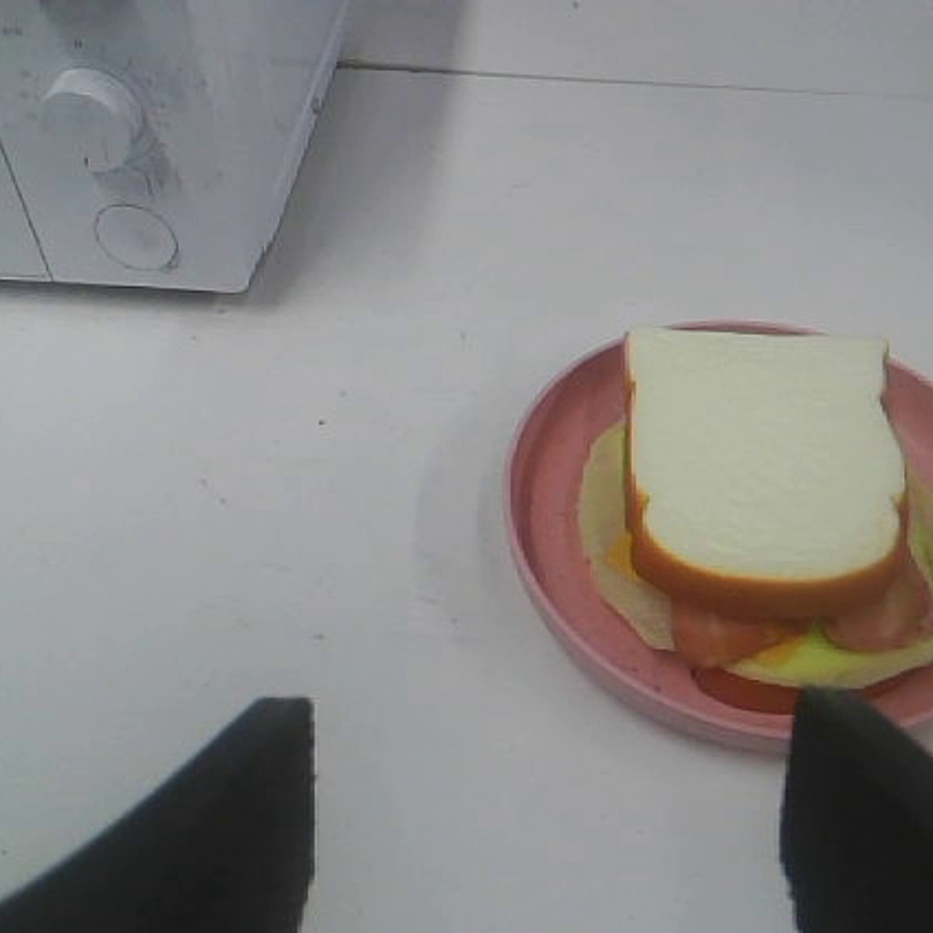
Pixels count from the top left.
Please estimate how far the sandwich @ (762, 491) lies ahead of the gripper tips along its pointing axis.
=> 26.9 cm
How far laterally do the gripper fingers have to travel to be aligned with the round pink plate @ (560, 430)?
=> right 1.2 cm
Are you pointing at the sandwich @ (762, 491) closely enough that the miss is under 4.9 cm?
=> no
